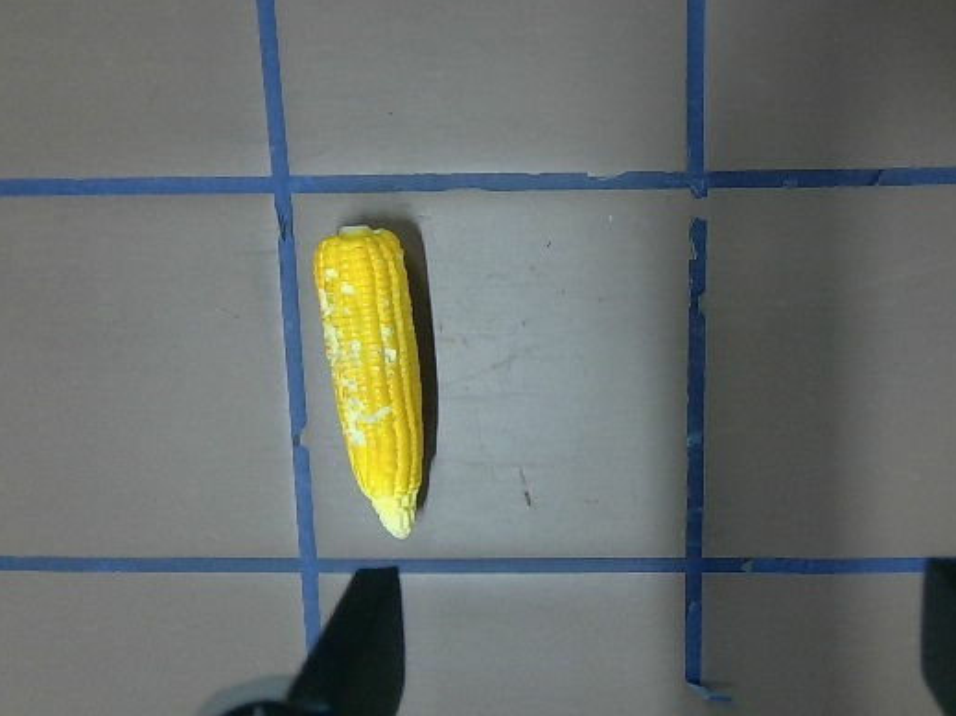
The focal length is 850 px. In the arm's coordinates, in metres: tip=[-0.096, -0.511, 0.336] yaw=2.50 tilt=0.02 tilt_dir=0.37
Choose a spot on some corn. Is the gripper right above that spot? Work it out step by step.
Corn: pixel (360, 278)
Spot straight below the gripper: (621, 298)
Offset right in the image ≈ -0.139 m
Offset up in the image ≈ 0.019 m
Image right, in the arm's axes = (cos(yaw), sin(yaw)) = (cos(2.50), sin(2.50)) = (-0.801, 0.598)
Image up, in the arm's axes = (-sin(yaw), cos(yaw)) = (-0.598, -0.801)
Move = offset right × image right + offset up × image up = -0.139 × (-0.801, 0.598) + 0.019 × (-0.598, -0.801) = (0.100, -0.098) m
Goal = tip + move = (-0.096, -0.511) + (0.100, -0.098) = (0.004, -0.609) m
Distance to move = √(0.100² + (-0.098)²) = 0.140 m
Lined up (within 0.02 m)? 0.140 ≥ 0.02, so no
